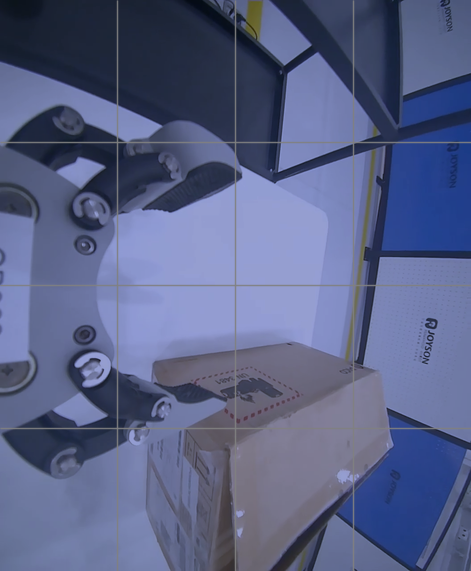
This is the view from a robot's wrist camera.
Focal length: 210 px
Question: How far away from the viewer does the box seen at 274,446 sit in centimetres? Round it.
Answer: 17 cm

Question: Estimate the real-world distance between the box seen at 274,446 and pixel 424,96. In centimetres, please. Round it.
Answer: 279 cm

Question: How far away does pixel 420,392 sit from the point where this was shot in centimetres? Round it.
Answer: 175 cm

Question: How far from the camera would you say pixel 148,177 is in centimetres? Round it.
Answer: 8 cm

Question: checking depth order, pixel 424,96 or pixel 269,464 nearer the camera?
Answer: Pixel 269,464

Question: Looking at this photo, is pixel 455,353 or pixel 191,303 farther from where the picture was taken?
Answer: Pixel 455,353

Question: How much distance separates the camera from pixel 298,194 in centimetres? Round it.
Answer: 138 cm

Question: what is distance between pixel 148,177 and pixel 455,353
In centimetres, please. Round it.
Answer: 240 cm

